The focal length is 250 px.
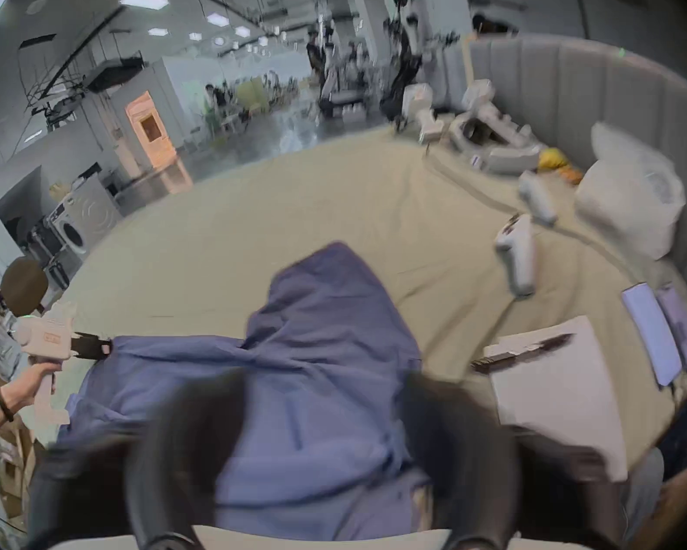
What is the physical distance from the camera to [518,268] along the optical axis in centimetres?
28.4

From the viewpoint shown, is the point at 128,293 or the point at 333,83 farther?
the point at 333,83

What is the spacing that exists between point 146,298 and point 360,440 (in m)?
0.52

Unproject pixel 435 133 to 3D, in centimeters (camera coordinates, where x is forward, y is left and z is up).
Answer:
(63.3, -28.3, 42.1)

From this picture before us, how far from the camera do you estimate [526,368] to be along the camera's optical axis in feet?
0.68

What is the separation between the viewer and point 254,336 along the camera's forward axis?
0.31m

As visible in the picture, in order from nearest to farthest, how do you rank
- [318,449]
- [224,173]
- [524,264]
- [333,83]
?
1. [318,449]
2. [524,264]
3. [224,173]
4. [333,83]

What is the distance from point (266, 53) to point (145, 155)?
4.52 meters

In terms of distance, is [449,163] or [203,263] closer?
[203,263]

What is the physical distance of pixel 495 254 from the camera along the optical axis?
0.32 m

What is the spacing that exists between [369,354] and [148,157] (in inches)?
327.32

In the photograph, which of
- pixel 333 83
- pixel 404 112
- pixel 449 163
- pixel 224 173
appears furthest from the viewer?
pixel 333 83

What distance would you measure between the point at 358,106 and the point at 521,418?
139.27 inches

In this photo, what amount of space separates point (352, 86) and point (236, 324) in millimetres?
4306

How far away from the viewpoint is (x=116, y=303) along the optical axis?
1.465 ft

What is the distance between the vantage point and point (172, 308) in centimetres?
38.9

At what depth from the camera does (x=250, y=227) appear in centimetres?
51.8

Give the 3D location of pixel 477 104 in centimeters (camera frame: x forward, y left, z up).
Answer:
(61.8, -45.9, 55.8)

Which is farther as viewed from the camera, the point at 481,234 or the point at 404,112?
the point at 404,112

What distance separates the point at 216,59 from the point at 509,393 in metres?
7.74

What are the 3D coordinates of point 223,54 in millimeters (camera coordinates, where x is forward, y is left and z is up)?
(4135, 3006, 5687)

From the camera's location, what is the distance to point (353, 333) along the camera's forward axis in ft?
0.90

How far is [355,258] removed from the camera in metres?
0.36
